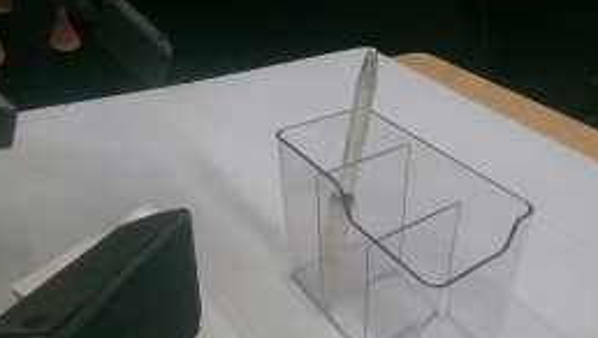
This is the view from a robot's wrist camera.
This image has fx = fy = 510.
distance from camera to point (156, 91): 0.581 m.
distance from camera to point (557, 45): 1.437 m.
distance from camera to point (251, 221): 0.375 m.
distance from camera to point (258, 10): 1.213 m.
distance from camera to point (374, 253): 0.218 m.
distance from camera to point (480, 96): 0.602 m.
